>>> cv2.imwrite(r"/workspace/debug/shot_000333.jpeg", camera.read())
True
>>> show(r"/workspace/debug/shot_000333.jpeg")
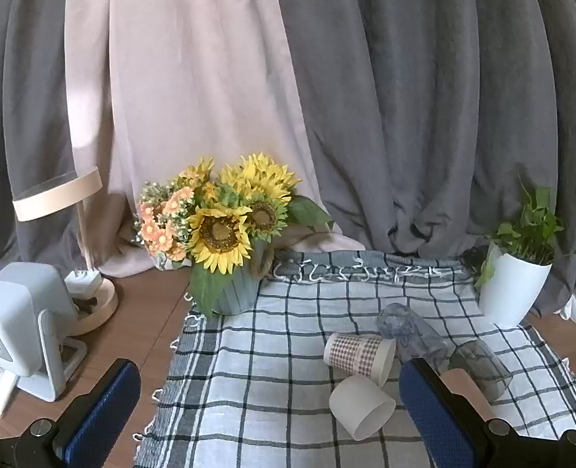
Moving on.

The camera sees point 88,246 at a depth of 635 mm.
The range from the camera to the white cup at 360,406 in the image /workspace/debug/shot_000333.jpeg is 321 mm.
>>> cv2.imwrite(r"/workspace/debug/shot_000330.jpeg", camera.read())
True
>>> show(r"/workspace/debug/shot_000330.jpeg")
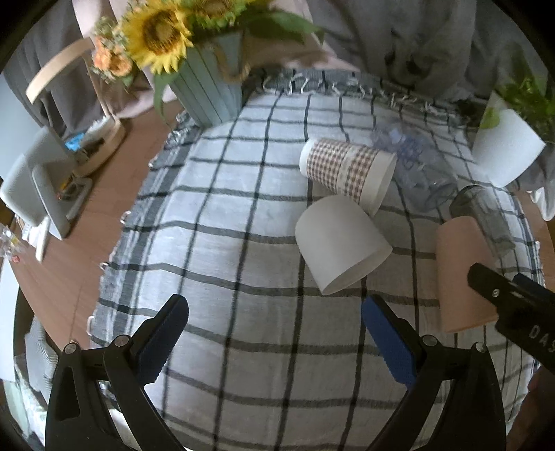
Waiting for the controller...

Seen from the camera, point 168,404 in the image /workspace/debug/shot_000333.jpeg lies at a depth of 377 mm.
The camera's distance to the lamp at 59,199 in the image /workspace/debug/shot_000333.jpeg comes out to 414 mm.
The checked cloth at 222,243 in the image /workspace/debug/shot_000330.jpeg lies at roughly 222 mm from the camera.
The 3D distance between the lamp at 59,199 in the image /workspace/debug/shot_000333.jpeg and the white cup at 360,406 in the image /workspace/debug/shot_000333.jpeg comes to 532 mm.
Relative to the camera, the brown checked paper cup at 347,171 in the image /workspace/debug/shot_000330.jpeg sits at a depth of 189 mm.
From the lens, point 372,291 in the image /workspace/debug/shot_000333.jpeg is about 628 mm away.
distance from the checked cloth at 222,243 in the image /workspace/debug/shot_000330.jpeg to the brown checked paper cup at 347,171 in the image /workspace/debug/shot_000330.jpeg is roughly 146 mm
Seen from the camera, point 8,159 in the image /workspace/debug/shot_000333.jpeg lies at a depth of 525 mm.
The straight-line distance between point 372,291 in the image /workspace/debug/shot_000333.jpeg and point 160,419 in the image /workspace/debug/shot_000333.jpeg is 464 mm.
